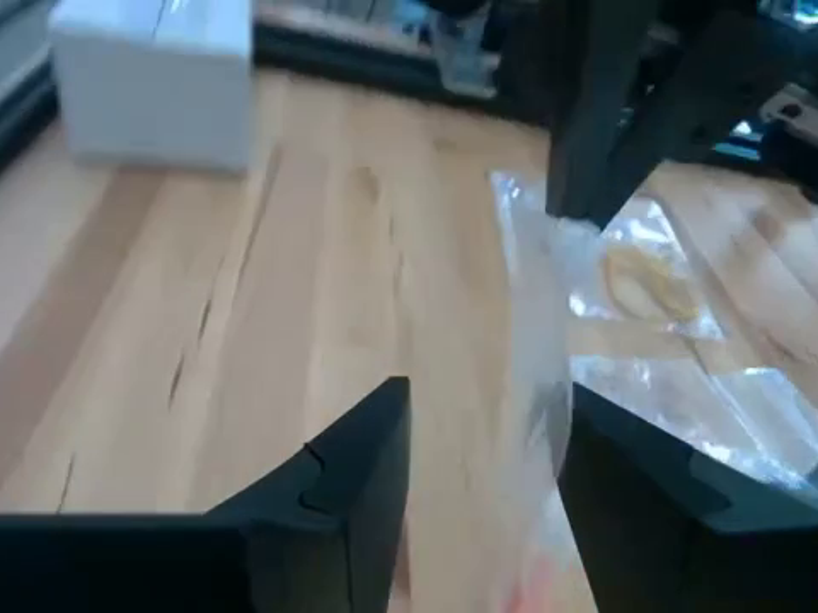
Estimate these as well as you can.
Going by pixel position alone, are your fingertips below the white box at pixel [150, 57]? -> yes
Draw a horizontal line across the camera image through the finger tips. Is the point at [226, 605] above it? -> no
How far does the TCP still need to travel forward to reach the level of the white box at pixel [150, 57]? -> 23.8cm
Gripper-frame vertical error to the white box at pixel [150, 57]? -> 8.5cm up
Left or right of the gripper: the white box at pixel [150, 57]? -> left
